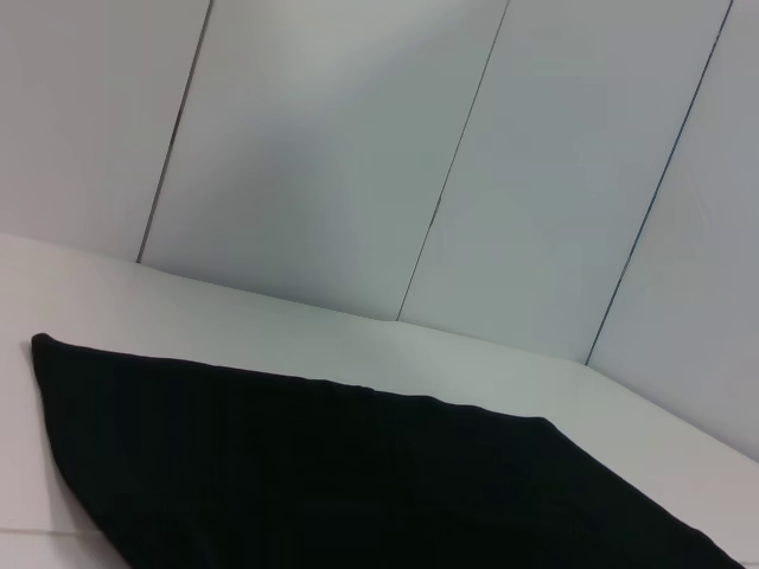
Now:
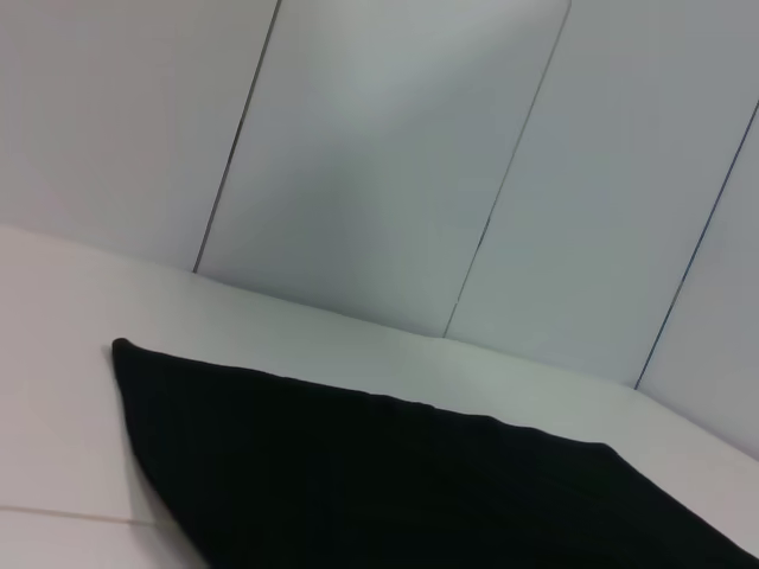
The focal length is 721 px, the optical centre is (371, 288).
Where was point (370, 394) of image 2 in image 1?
[309, 379]
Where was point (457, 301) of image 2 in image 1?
[407, 284]
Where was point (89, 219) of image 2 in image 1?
[21, 209]
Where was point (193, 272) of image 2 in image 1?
[137, 261]
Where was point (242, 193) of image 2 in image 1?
[182, 179]
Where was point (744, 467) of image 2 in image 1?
[688, 440]
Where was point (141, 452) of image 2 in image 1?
[60, 454]
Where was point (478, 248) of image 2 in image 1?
[427, 230]
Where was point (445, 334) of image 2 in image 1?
[398, 318]
